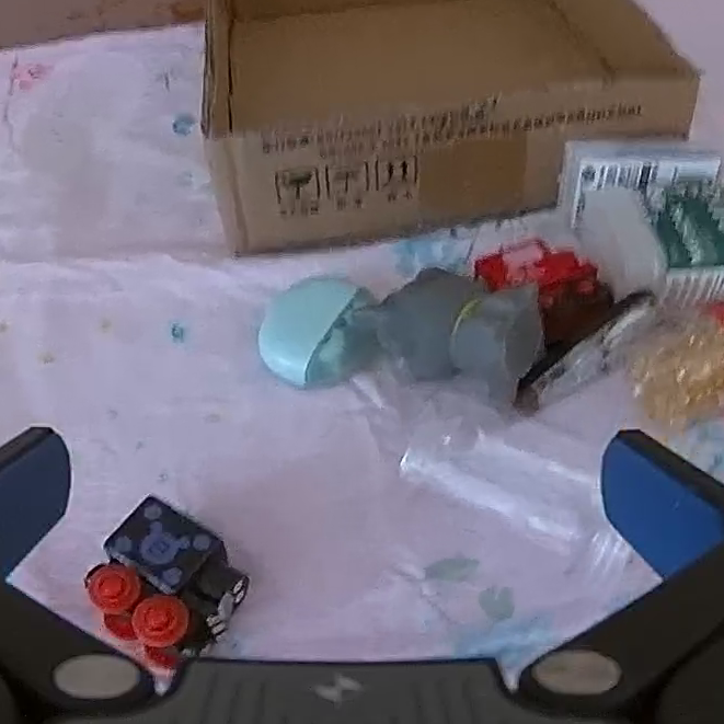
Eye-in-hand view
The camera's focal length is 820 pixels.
the cardboard box near x=403, y=78 depth estimate	51.5 centimeters
the grey toy near x=440, y=325 longest visible dimension	7.2 centimeters
width across the grey toy near x=440, y=325	4.2 centimeters
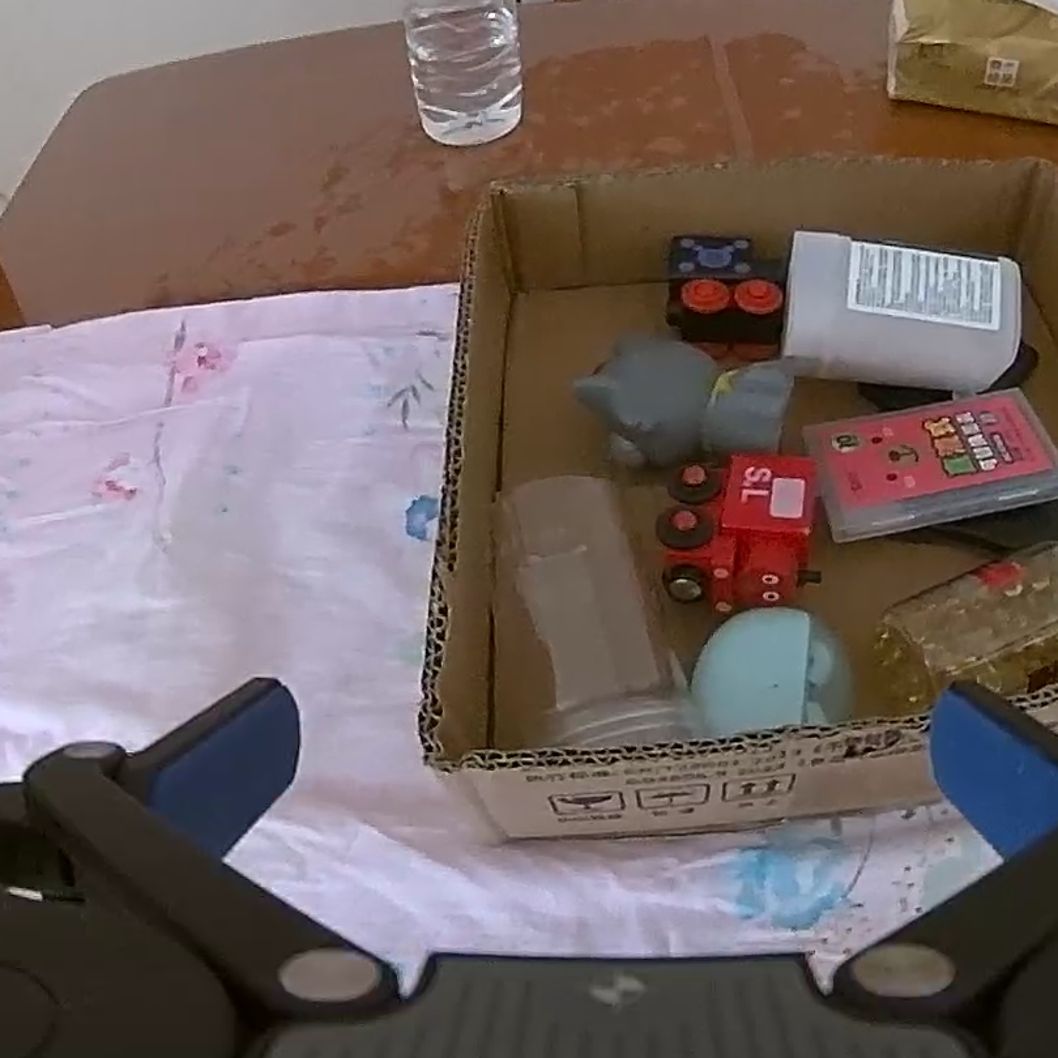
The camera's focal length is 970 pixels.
the cardboard box near x=564, y=261 depth estimate	41.5 centimeters
width across the red toy train near x=732, y=538	4.7 centimeters
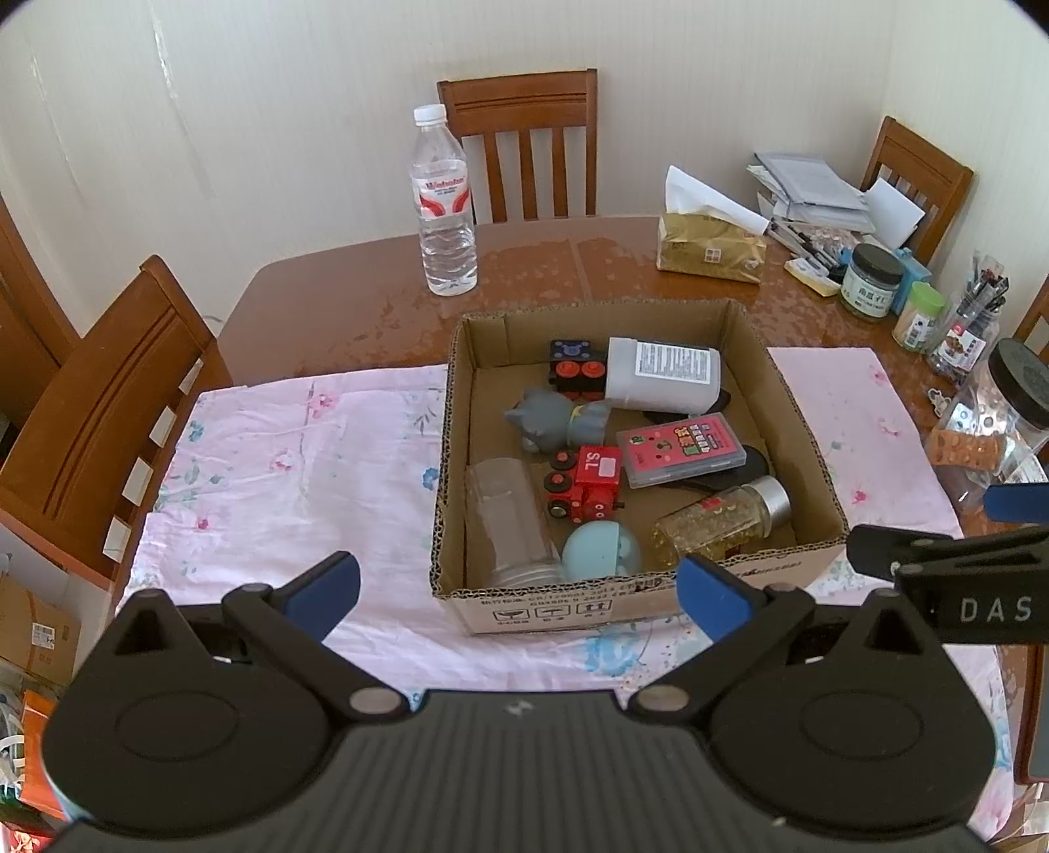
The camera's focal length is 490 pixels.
the cardboard box near x=497, y=356 depth estimate	43.2 centimeters
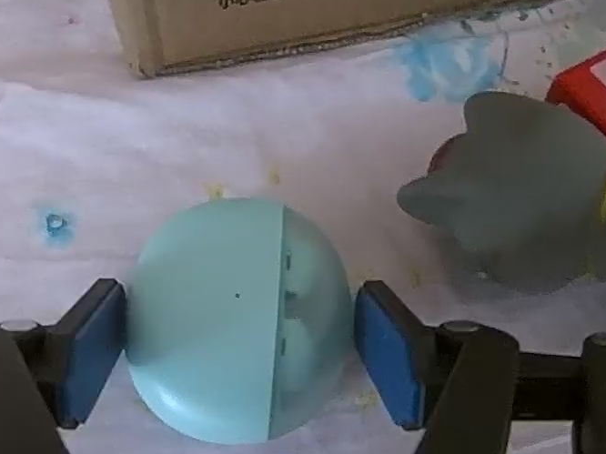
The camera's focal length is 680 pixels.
the grey soft toy near x=535, y=195 depth estimate	14.0 centimeters
